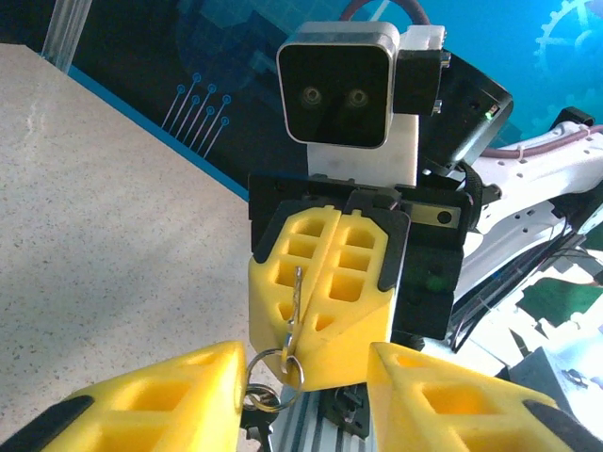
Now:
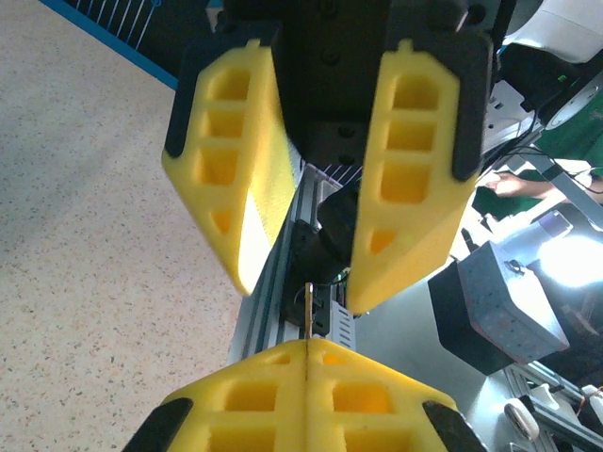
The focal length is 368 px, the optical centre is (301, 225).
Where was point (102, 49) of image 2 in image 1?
[177, 158]
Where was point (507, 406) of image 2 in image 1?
out of view
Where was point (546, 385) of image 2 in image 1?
out of view
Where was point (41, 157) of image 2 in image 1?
[119, 245]
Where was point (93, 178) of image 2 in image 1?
[158, 265]
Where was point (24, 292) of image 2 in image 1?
[89, 364]
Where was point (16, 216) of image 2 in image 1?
[93, 294]
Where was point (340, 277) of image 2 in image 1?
hidden
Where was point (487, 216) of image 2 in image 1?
[542, 321]
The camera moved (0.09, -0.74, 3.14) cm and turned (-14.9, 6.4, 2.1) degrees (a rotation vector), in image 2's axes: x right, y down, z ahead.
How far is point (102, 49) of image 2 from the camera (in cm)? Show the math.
Same point in image 1: (177, 158)
Lens distortion: small
With the camera's turn undone = (177, 158) rotated by (14.9, -6.4, -2.1) degrees = (111, 52)
Shift in x = 111 − 102 = 9 px, too small to triangulate
Estimated depth ≈ 59.0 cm
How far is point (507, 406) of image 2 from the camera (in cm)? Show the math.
Same point in image 1: out of view, so can't triangulate
Estimated depth ≈ 60.8 cm
